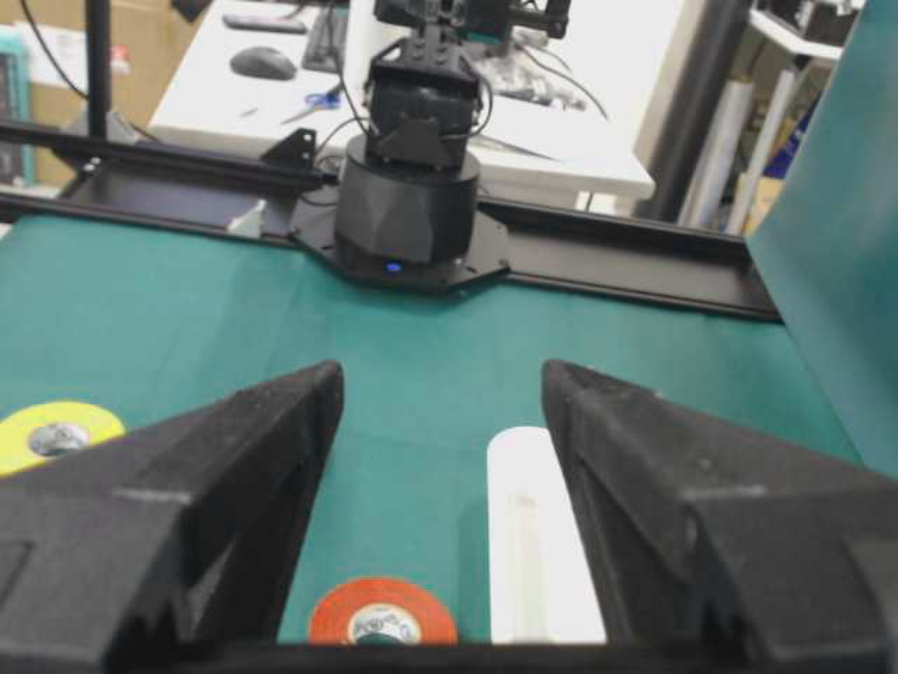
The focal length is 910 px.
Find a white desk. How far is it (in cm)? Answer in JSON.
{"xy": [281, 100], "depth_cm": 144.6}
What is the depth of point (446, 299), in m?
0.80
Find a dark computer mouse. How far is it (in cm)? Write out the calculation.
Pixel: (264, 61)
Edge pixels: (231, 59), (295, 66)
Span in the image = √((295 − 231)² + (66 − 59)²) = 64 px
Physical span ≈ 10.7 cm
Distance = focal length × physical span / span in the image = 910 × 10.7 / 64 = 152.1 cm
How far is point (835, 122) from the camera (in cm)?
80.0
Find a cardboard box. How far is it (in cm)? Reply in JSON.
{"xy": [138, 59], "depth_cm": 199.8}
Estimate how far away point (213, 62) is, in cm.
155.8
